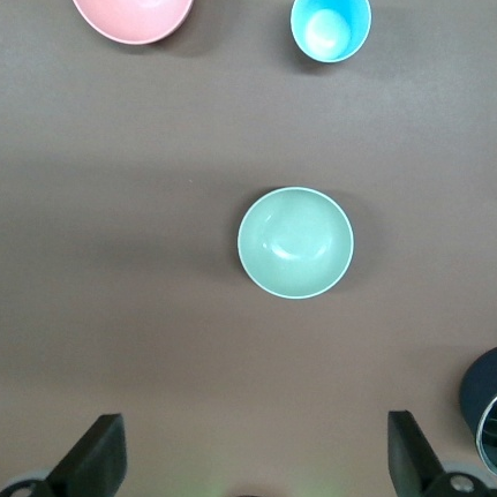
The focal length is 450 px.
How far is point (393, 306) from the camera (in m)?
0.598
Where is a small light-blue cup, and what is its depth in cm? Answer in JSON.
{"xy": [332, 12], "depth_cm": 49.7}
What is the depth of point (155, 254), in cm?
59.4
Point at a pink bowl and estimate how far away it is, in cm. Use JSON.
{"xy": [132, 10], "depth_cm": 50.0}
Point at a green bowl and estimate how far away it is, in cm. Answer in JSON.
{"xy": [296, 236], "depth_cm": 57.2}
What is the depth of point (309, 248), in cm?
57.4
